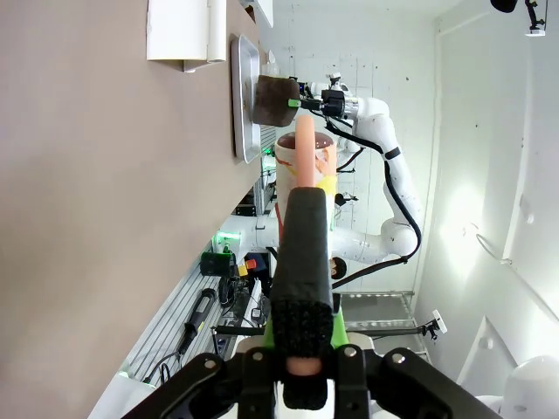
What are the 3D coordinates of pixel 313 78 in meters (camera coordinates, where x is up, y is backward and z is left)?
(1.641, -3.604, -0.403)

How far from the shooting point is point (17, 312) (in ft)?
0.559

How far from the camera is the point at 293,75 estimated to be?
3.616 meters

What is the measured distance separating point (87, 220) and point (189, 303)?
66.8cm

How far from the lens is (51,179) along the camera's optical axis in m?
0.216

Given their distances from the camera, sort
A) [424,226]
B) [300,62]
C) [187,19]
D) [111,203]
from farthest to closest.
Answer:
[424,226] → [300,62] → [187,19] → [111,203]

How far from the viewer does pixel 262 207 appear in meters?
2.319

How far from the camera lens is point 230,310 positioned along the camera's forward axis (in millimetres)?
1250

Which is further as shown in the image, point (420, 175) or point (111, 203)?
point (420, 175)

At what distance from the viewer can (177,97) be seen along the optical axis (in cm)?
45.9

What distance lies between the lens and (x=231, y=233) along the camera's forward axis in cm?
110.7

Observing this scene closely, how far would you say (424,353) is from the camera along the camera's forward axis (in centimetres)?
324.8

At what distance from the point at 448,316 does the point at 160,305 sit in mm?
3449

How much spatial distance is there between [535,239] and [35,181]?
2.459 meters

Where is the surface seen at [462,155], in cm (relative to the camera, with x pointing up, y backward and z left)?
(60.9, -289.8, -190.5)

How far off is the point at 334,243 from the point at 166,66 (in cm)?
83.4

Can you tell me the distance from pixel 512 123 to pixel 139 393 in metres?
2.734

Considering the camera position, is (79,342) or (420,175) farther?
(420,175)

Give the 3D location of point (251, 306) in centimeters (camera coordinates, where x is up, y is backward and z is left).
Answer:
(-39.1, -129.8, 11.8)

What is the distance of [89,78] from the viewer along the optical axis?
248 millimetres

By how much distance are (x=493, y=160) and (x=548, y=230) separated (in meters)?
0.948

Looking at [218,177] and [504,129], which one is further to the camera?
[504,129]

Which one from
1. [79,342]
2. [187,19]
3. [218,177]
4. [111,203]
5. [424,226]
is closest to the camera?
[79,342]
